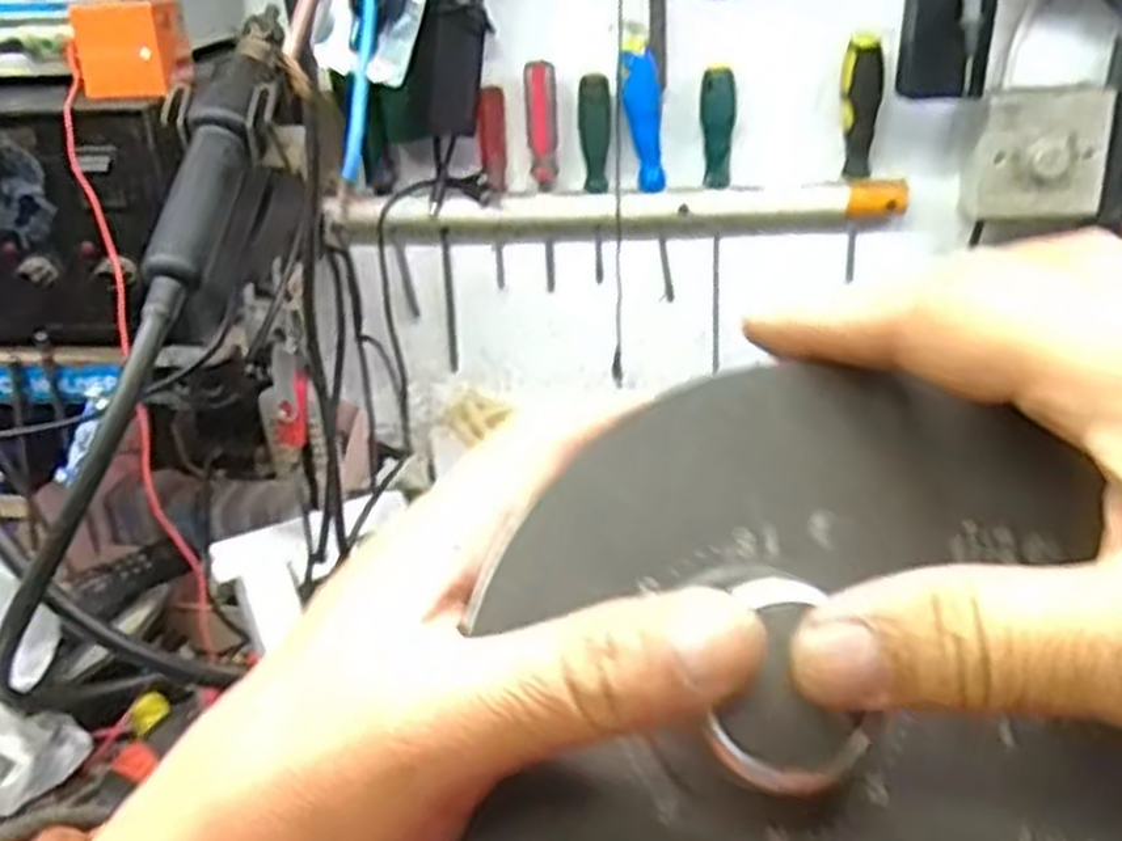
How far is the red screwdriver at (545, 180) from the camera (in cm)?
79.7
